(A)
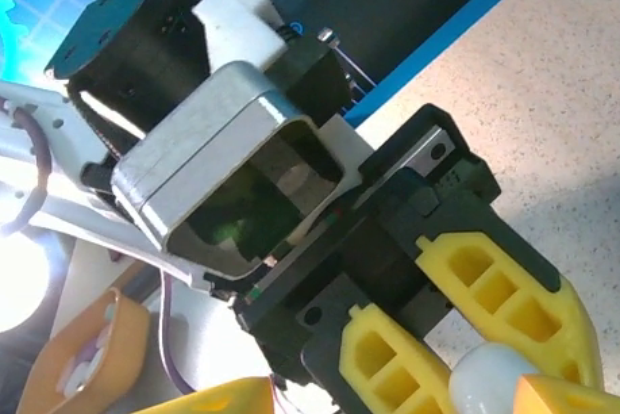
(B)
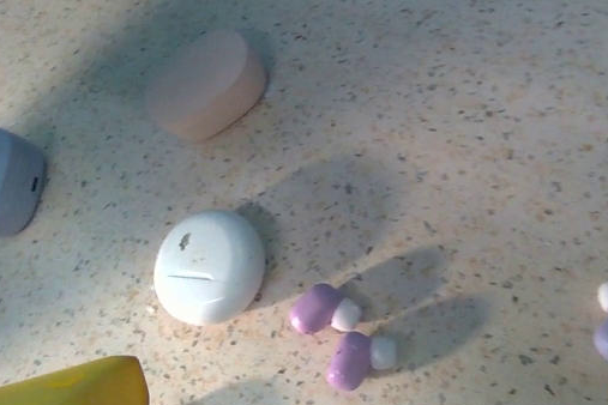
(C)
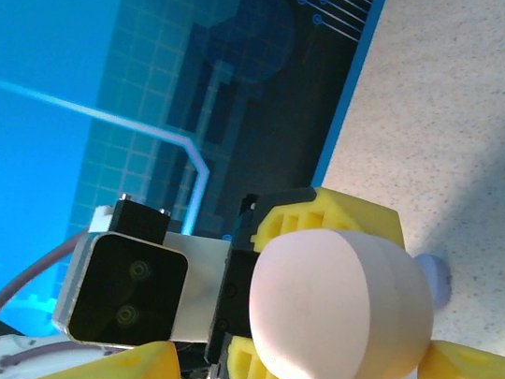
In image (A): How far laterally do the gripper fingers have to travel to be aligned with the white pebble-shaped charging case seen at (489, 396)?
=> Roughly 22 mm to the right for the white pebble-shaped charging case seen at (489, 396).
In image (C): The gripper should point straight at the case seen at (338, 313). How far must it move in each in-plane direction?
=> 9 mm to the right and 18 mm up should do it.
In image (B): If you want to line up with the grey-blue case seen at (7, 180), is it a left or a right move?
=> Looks like left.
